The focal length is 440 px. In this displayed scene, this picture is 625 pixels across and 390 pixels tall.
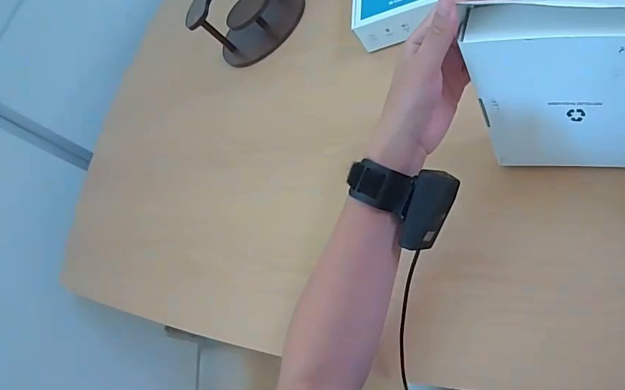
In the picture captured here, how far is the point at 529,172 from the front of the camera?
1.369ft

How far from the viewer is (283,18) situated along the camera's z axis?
77.7cm

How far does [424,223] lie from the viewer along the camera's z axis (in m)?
0.364

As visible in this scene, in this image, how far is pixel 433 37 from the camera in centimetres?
32.3

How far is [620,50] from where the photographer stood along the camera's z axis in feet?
0.850

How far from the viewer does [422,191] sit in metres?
0.357

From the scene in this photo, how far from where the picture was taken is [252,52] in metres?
0.792

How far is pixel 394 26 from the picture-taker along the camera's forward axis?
572 mm

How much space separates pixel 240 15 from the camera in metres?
0.774

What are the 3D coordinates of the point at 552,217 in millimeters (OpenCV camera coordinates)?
(232, 20, 387)

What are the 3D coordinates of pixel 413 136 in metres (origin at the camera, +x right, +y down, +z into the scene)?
(0.084, -0.050, 0.366)
